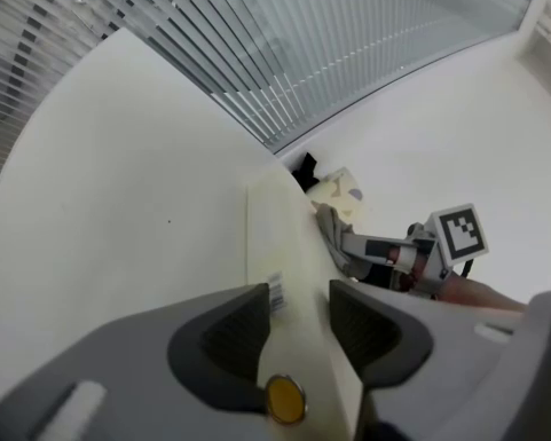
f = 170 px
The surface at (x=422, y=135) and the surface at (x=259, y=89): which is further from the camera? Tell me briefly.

Farther: the surface at (x=422, y=135)

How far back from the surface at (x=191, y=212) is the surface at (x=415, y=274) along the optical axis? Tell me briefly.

1.4 inches more distance.

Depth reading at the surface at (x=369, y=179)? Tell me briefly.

Roughly 25.2 inches.

